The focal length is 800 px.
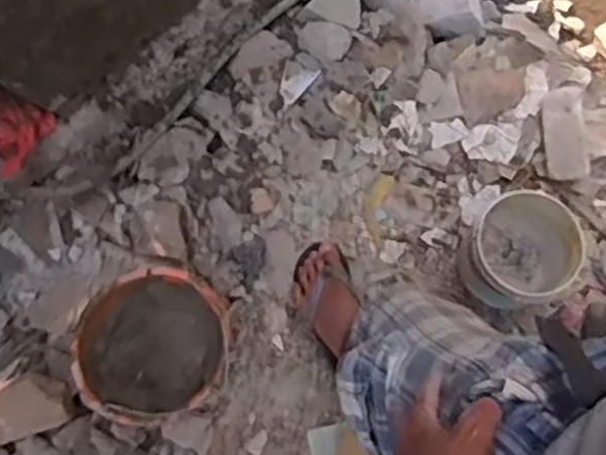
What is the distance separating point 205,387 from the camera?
4.445ft

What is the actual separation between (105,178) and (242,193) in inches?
10.28

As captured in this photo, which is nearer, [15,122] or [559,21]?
[15,122]

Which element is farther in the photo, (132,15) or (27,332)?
(27,332)

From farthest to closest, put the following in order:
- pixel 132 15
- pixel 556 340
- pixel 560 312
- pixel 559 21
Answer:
pixel 559 21
pixel 560 312
pixel 132 15
pixel 556 340

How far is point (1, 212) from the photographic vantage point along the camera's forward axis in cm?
145.3

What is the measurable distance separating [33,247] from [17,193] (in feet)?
0.33

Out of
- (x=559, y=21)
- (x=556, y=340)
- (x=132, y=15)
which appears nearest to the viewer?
(x=556, y=340)

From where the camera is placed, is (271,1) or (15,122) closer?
(15,122)

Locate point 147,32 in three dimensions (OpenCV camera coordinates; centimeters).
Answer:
(-26.3, -33.0, 131.8)

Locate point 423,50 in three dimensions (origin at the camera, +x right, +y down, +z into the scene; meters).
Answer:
(0.233, -0.342, 1.507)

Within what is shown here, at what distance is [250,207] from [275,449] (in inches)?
16.64

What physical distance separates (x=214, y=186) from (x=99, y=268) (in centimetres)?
25.2

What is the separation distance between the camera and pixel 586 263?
148.5cm

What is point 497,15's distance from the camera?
62.06 inches

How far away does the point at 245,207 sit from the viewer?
1486mm

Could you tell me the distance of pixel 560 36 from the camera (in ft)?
5.20

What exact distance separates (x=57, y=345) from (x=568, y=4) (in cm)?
119.6

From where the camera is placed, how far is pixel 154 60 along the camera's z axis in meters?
1.46

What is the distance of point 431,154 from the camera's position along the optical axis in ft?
4.90

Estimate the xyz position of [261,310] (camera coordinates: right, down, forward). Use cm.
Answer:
(-7.5, 14.4, 145.2)

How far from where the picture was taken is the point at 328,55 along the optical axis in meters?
1.54

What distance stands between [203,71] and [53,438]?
715 millimetres
